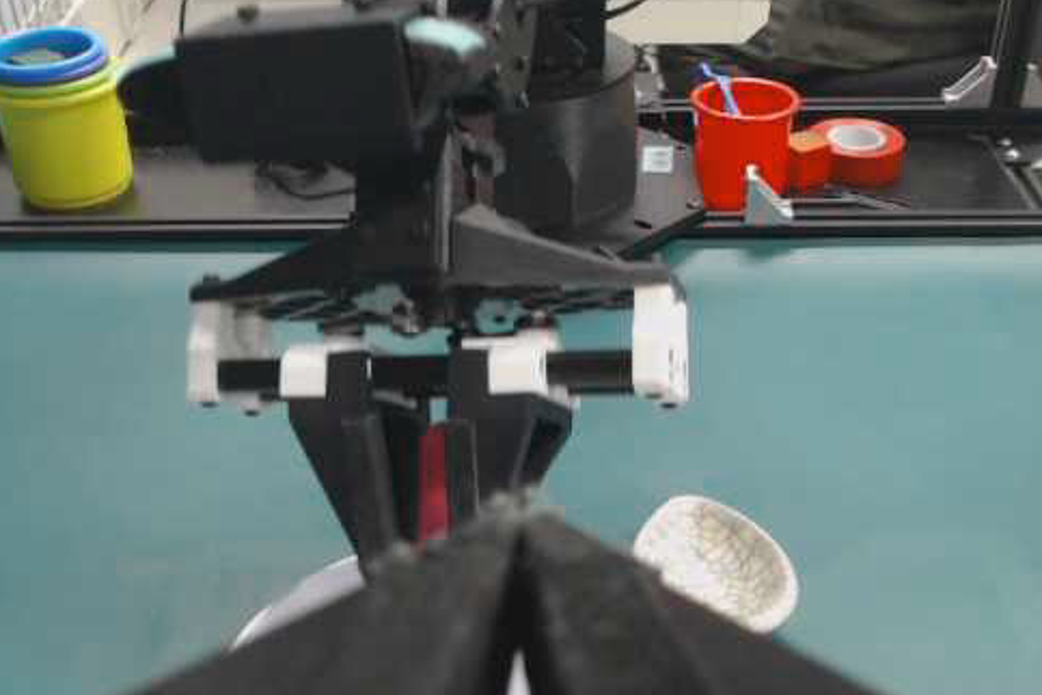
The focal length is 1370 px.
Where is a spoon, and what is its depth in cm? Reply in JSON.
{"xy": [434, 480], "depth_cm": 37.5}
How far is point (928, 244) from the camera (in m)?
0.783
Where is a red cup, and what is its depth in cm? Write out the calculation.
Position in the image: (745, 134)
Edges: (695, 144), (788, 144)
Span in the image = 788 − 695 = 93 px
Actual span ≈ 5.5 cm
Distance = focal length × actual span / span in the image = 1370 × 5.5 / 93 = 81.0 cm
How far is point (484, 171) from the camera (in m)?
0.417
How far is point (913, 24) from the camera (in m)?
1.324
